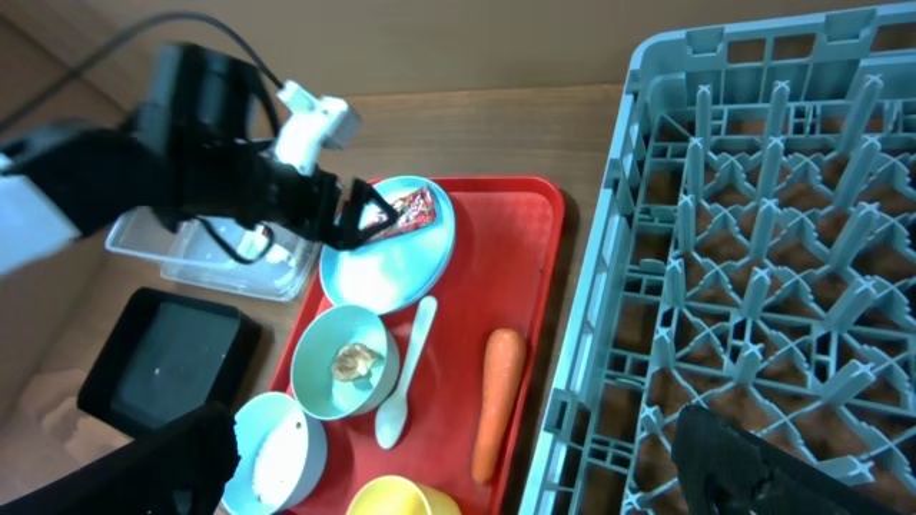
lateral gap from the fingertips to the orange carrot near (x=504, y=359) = Right by 0.043 meters.
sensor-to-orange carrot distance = 0.407 meters.
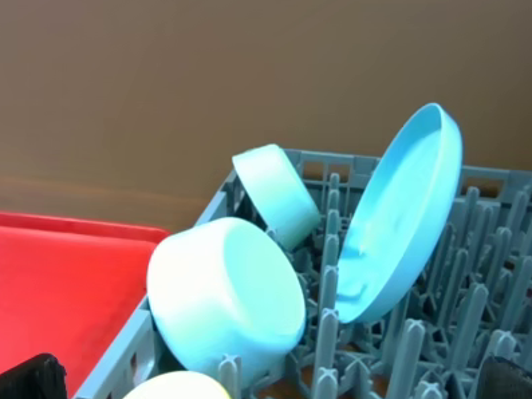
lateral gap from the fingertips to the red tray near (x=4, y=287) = Left by 0.267 meters.
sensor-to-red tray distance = 0.429 meters.
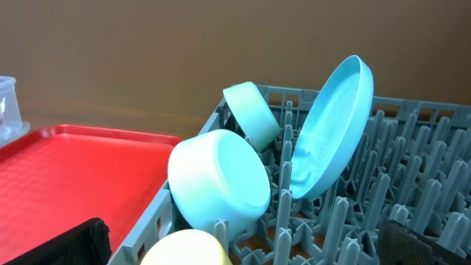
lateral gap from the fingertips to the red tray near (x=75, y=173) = Left by 0.260 meters.
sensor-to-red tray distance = 0.434 meters.
